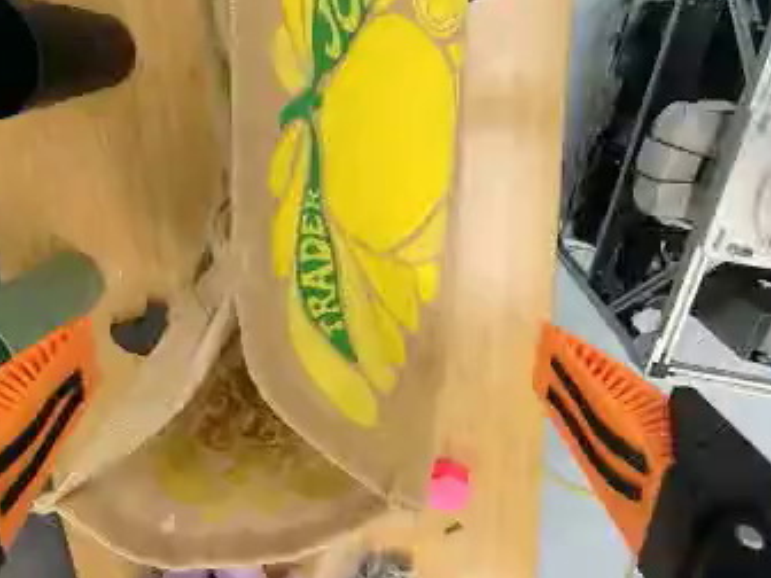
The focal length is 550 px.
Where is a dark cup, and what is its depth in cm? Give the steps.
Pixel: (5, 53)
Endpoints: (14, 112), (39, 0)
Span in the image = sqrt((39 - 14)**2 + (112 - 0)**2) = 115 px
Actual span ~ 8.7 cm
Distance = focal length * actual span / span in the image = 550 * 8.7 / 115 = 41.6 cm
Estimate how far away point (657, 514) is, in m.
0.12
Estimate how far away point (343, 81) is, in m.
0.34
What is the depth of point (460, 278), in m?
0.56
